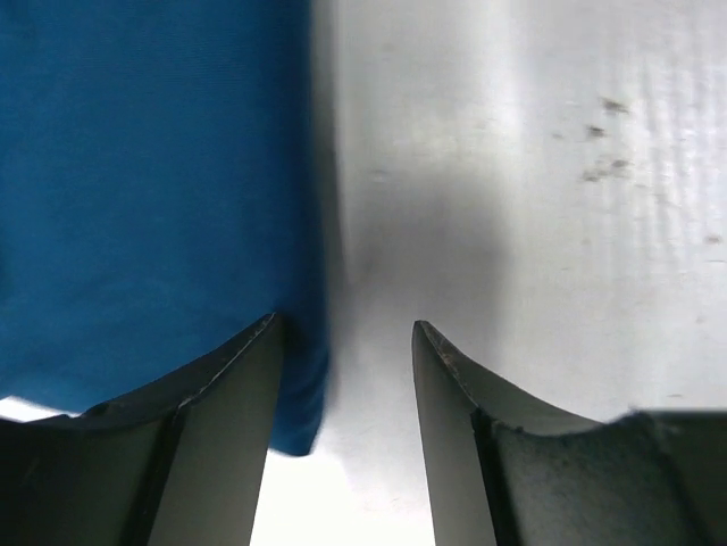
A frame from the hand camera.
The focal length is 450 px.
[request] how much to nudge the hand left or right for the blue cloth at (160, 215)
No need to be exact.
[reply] Left: 7 centimetres
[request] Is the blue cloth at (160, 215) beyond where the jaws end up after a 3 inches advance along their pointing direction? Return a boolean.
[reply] False
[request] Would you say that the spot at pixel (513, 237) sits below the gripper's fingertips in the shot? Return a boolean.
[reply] False
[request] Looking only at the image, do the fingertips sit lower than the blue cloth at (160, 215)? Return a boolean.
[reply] True
